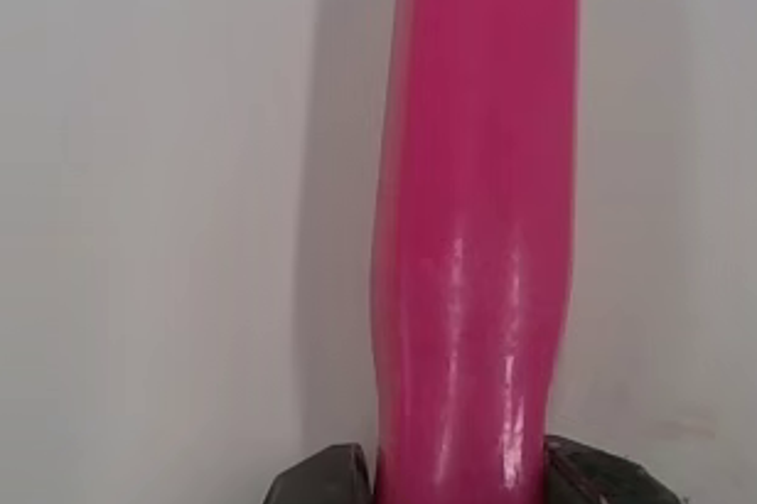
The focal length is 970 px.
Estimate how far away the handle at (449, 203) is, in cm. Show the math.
True size ≈ 1.9 cm
Edges: (380, 201), (572, 209)
Apparent size = √((572 − 380)² + (209 − 201)²) = 192 px
Distance from the camera = focal length × true size / apparent size = 970 × 1.9 / 192 = 9.6 cm
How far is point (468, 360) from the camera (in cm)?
9.0
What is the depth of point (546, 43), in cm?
9.8
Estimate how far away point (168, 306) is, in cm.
11.2
